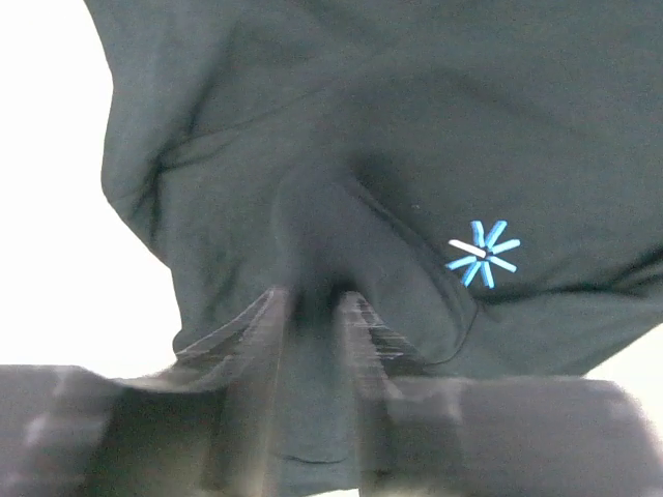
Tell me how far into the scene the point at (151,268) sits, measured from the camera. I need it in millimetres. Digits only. 255
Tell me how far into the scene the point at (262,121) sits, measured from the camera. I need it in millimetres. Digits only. 234
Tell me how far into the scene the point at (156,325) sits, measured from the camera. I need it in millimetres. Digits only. 269
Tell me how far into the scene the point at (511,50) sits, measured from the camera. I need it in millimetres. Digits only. 239
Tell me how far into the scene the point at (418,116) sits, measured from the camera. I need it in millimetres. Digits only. 240
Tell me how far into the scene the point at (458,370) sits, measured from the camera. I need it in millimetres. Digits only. 296
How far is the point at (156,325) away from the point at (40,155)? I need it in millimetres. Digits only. 122
